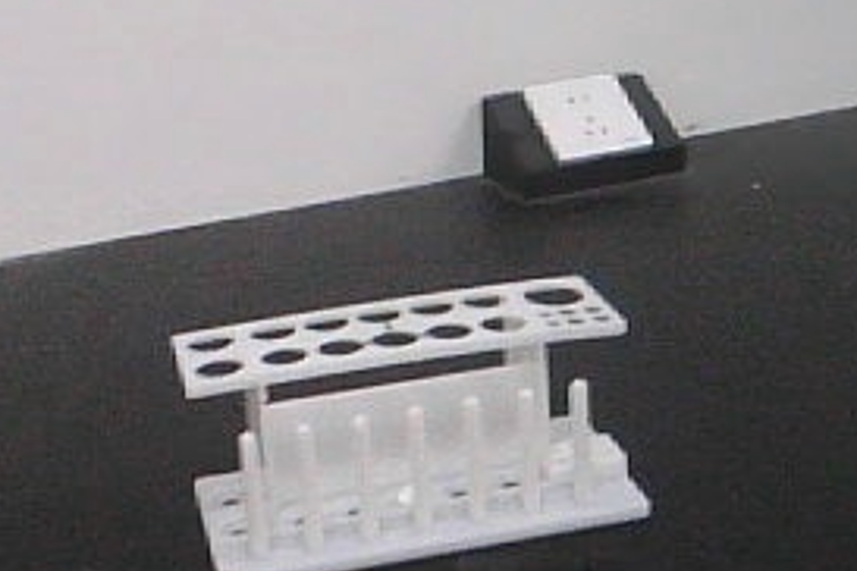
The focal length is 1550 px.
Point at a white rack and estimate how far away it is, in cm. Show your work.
Position in the image: (447, 462)
Edges: (392, 300), (434, 554)
Size in pixels = √((434 - 392)² + (554 - 300)²) = 257 px
Real size ≈ 13.4 cm
Distance = focal length · real size / size in pixels = 1550 · 13.4 / 257 = 80.8 cm
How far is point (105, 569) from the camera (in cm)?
76.4
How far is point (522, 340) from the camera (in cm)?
76.2
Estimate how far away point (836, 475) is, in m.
0.80
